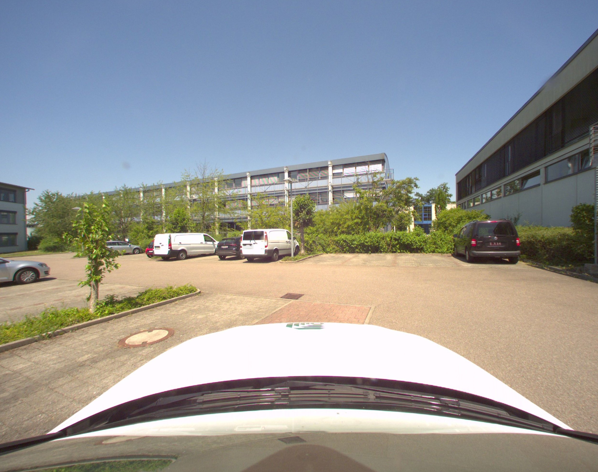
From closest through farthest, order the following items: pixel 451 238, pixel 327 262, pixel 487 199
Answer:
pixel 327 262, pixel 451 238, pixel 487 199

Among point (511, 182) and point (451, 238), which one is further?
point (511, 182)

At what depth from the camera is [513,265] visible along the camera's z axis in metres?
8.79

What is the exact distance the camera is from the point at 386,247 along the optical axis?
50.7 feet

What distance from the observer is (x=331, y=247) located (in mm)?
16796

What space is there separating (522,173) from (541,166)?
2504 mm

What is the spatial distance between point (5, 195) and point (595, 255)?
58594 millimetres

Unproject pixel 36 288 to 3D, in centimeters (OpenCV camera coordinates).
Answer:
(-968, 191, 873)

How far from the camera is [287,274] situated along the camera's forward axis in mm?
9321

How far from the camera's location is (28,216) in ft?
102

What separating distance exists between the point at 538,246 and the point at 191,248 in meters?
19.0

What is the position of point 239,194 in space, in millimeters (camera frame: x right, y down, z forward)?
(-8597, -5852, 33435)

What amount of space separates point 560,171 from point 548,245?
7826 mm

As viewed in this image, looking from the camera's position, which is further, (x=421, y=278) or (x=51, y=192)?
(x=51, y=192)

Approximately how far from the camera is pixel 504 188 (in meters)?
18.5

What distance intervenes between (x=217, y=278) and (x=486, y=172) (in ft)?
89.0

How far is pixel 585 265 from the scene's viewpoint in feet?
22.4

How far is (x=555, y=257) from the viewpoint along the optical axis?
27.0ft

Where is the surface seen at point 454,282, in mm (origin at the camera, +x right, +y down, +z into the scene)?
(4451, 1321, 6646)

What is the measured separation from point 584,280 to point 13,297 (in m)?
16.7

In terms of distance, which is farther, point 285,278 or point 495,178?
point 495,178

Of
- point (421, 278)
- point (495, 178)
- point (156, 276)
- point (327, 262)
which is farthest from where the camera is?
point (495, 178)

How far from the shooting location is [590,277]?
20.6 ft
